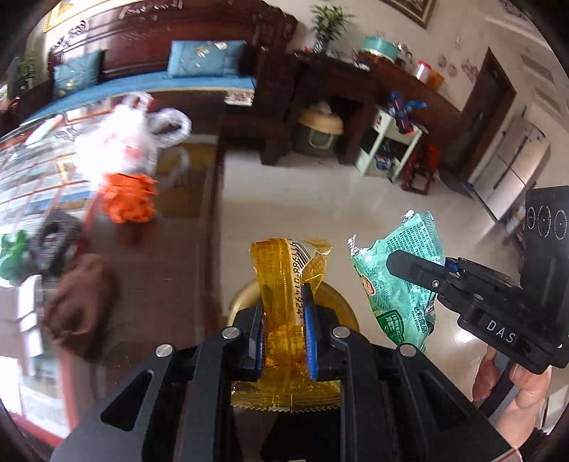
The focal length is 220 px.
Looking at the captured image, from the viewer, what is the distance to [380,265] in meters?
0.156

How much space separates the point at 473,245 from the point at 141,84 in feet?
9.053

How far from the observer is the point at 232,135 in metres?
1.033

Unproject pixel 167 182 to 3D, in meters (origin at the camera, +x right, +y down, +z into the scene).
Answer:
(-0.147, -0.068, 0.238)

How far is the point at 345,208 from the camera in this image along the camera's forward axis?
117.8 cm

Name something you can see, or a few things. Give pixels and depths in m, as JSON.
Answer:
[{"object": "plastic bag", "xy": [121, 139], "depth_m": 0.179}]

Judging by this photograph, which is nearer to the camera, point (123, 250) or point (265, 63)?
point (123, 250)

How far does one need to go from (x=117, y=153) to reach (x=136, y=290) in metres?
0.155

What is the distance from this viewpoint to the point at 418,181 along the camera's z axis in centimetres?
171.4

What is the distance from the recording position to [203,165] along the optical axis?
0.907 ft

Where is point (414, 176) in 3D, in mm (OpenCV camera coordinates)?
(1095, -517, 1584)

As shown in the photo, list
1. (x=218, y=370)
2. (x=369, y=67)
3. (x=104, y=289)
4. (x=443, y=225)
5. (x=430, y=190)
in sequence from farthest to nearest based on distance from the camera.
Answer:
(x=430, y=190) > (x=443, y=225) > (x=369, y=67) > (x=104, y=289) > (x=218, y=370)

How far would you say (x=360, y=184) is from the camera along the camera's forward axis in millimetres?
1405

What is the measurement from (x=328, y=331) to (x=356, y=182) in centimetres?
147.0

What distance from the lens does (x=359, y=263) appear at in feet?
0.557

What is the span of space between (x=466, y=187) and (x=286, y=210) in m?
3.339

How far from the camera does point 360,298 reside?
0.821 m
